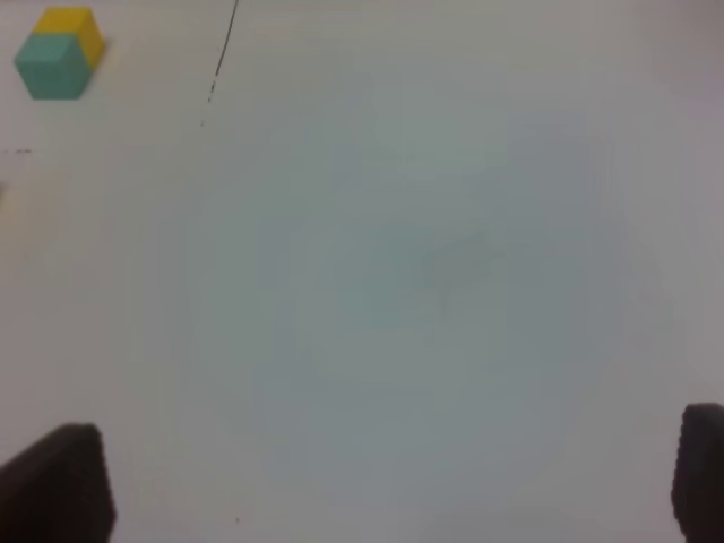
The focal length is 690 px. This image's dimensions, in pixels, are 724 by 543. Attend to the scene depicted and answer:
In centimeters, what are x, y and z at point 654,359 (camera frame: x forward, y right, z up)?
(35.0, 14.6, -4.4)

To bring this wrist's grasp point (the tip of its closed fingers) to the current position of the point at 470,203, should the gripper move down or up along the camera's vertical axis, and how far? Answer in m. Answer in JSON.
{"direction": "up", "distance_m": 0.072}

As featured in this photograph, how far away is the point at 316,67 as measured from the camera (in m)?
0.51

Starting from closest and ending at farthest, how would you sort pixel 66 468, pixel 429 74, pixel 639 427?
pixel 66 468, pixel 639 427, pixel 429 74

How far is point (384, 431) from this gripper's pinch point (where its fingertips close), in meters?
0.21

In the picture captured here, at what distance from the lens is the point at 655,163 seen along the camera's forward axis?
1.434 feet

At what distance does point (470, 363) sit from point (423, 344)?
2.6 centimetres

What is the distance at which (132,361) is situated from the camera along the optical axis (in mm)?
354

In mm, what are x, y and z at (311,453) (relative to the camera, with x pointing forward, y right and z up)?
(321, -25, -84)

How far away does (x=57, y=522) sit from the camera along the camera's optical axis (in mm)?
102

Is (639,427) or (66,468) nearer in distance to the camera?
(66,468)

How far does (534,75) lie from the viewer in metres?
0.49

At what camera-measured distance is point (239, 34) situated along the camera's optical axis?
533 millimetres

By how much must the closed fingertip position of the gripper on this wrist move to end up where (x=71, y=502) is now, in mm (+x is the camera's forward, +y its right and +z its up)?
(-15, -47, -5)

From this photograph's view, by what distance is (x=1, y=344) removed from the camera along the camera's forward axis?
362 millimetres

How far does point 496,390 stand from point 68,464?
26.1 centimetres

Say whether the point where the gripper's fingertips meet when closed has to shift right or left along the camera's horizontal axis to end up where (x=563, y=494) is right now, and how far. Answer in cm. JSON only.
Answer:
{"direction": "right", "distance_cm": 8.6}

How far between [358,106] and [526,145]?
11.8 centimetres

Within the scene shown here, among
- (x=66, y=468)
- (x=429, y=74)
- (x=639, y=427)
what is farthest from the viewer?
(x=429, y=74)

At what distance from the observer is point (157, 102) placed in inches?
19.08

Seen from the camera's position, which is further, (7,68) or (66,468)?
(7,68)

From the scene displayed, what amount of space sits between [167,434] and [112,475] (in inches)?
1.15

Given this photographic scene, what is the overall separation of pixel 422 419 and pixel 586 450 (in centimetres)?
7.6

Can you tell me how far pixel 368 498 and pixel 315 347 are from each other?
8.3 centimetres

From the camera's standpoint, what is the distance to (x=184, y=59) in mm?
515

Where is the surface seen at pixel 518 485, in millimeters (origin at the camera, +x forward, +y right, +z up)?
(310, 69, -95)
